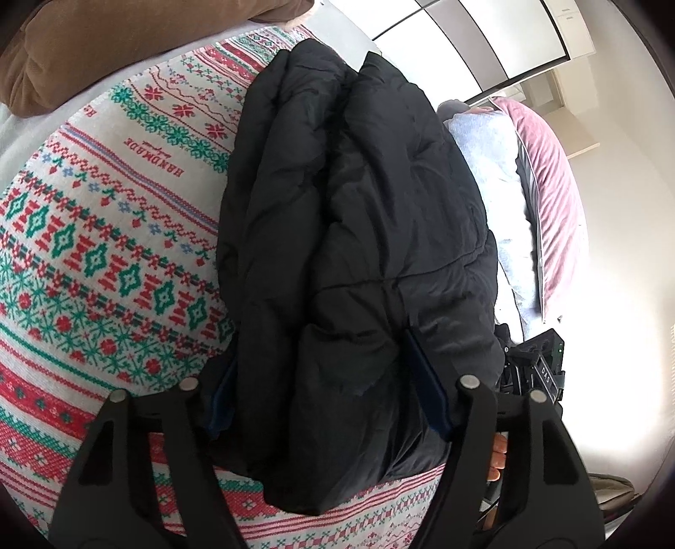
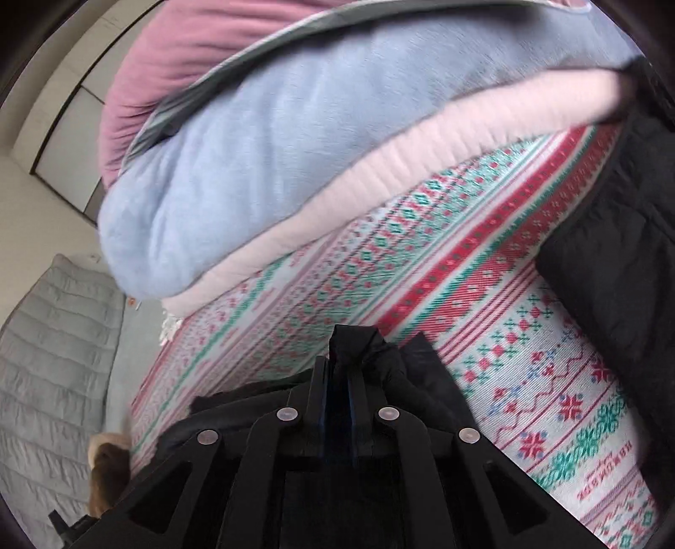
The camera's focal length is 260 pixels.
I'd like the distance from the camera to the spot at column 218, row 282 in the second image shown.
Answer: The depth is 0.295 meters.
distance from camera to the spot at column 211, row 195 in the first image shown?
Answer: Looks like 0.134 meters.
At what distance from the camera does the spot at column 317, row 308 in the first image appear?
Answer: I'd estimate 0.094 meters.
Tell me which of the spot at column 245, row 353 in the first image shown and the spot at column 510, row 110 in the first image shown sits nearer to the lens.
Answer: Pretty sure it's the spot at column 245, row 353 in the first image shown.
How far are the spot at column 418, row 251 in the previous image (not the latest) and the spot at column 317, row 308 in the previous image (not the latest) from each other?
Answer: Around 0.056 meters.
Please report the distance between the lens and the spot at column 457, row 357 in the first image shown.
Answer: Somewhere near 0.112 meters.
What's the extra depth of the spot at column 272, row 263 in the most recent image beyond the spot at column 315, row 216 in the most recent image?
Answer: My estimate is 0.052 meters.
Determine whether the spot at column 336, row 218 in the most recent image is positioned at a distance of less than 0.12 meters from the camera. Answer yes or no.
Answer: No
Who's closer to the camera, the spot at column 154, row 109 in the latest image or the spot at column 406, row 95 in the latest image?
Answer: That's the spot at column 406, row 95 in the latest image.
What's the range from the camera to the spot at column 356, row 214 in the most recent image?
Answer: 0.217 meters from the camera.
